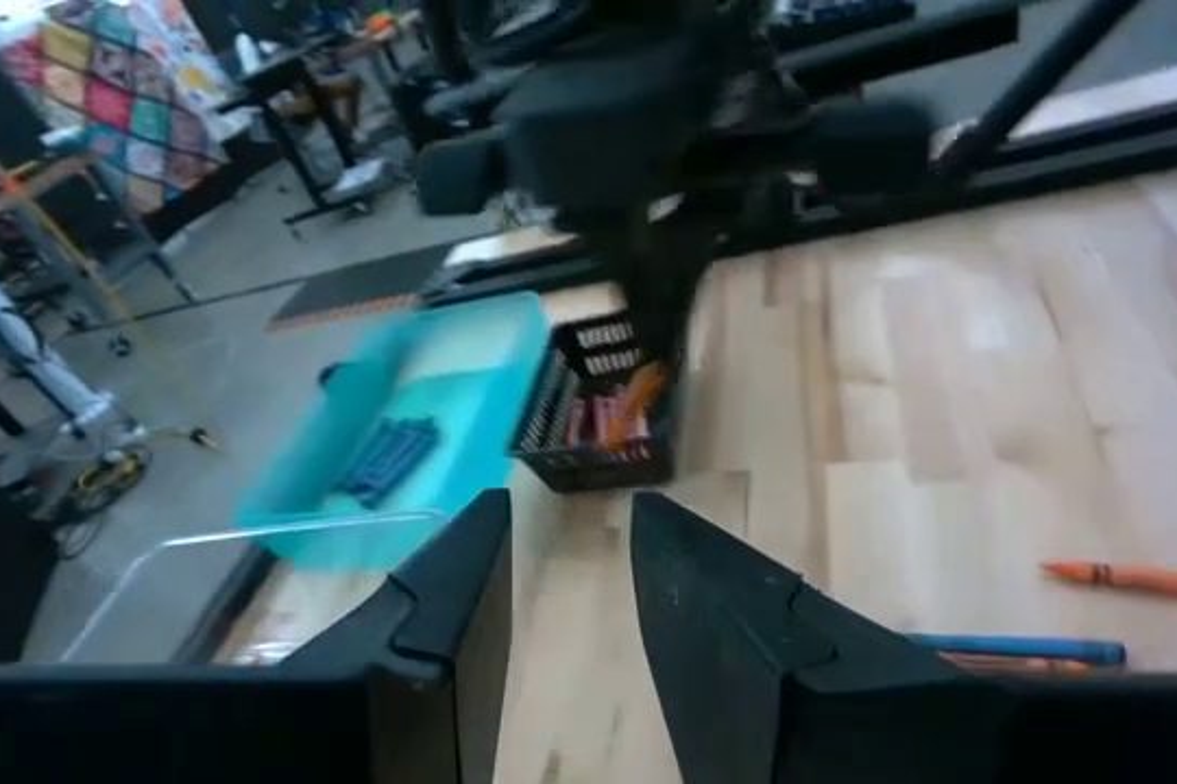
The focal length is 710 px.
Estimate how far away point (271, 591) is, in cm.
53.3
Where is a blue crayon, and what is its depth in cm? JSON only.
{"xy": [1097, 652], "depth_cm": 28.6}
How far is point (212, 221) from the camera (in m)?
5.55
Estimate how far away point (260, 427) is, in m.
2.68
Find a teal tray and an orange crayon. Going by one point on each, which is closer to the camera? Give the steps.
Teal tray: at (443, 366), depth ≈ 68.8 cm
Orange crayon: at (1165, 580), depth ≈ 30.1 cm
Comparison: 30.1 < 68.8
Closer: orange crayon
